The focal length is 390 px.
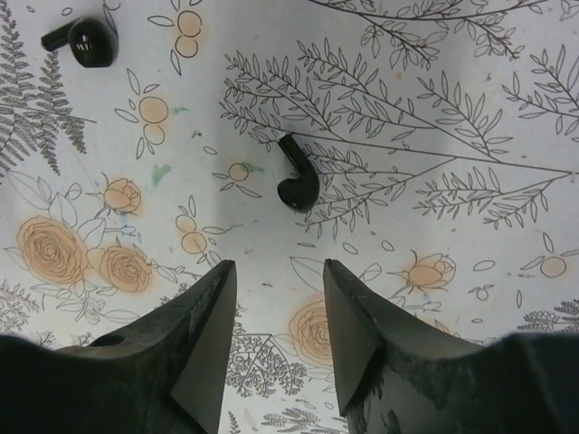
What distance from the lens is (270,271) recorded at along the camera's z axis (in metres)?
0.179

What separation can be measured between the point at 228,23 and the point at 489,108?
0.098 meters

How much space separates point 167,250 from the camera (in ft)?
0.607

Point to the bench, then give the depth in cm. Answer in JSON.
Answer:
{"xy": [455, 117], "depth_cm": 14.2}

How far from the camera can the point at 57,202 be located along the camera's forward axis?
18.5cm

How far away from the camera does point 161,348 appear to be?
6.7cm

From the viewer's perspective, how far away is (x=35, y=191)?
0.185 metres

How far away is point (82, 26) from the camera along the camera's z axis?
0.143 metres

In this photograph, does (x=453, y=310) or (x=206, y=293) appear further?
(x=453, y=310)

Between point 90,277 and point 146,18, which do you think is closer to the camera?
point 146,18

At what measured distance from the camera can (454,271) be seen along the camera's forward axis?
164 millimetres

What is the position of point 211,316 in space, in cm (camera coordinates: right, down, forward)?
(-1.9, 2.5, 9.6)

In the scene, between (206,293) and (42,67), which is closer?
(206,293)

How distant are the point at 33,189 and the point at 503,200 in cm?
20.7

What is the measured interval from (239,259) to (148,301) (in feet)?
0.190

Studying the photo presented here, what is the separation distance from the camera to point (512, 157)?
143 mm

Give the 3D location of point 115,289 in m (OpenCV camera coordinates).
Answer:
(-0.090, 0.038, 0.200)

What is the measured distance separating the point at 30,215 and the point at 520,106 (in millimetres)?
220
